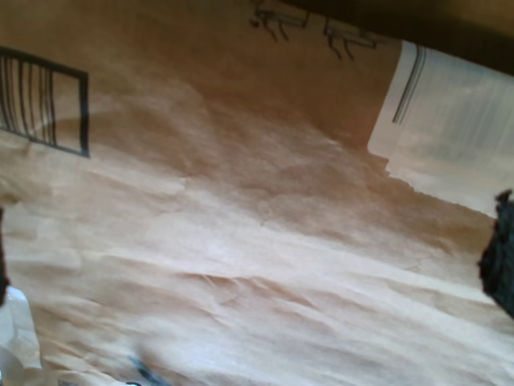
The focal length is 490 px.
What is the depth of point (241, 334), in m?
0.304
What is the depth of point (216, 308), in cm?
29.1
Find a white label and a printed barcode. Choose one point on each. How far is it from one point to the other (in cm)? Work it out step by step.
White label: at (450, 129), depth ≈ 15.5 cm
Printed barcode: at (45, 100), depth ≈ 17.7 cm
Difference across the image ≈ 13.7 cm
Depth difference = 17.7 - 15.5 = 2.2 cm
Distance = √(difference across the image² + depth difference²) = √(13.7² + 2.2²) = 13.9 cm
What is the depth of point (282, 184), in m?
0.178
